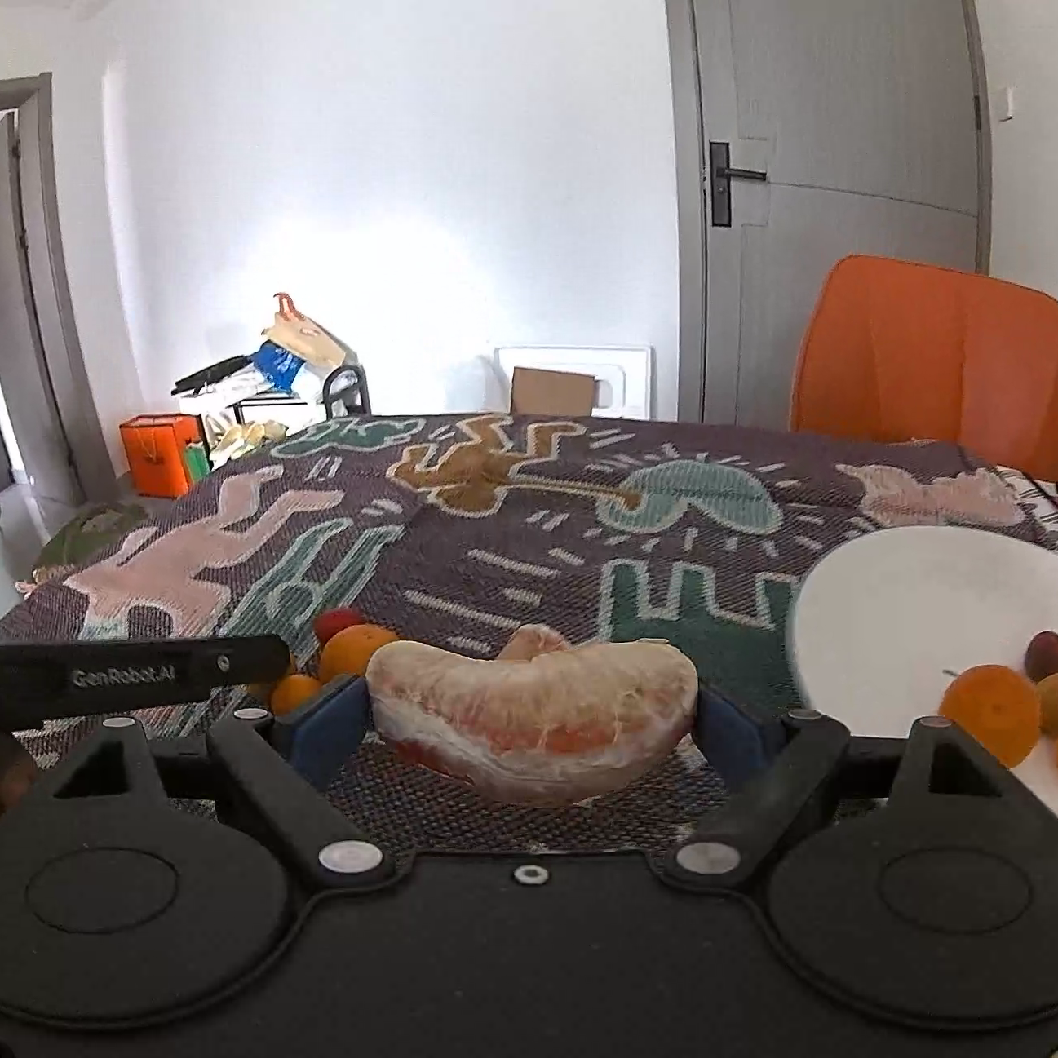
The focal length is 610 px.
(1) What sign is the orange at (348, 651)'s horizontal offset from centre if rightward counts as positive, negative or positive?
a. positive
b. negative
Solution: b
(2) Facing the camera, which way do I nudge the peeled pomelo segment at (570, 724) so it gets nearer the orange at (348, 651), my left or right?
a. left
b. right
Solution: b
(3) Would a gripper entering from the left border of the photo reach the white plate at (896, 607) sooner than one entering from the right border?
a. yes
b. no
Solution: b
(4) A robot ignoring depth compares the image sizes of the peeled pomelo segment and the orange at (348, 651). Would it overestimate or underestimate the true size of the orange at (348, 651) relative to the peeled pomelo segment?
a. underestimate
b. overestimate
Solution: a
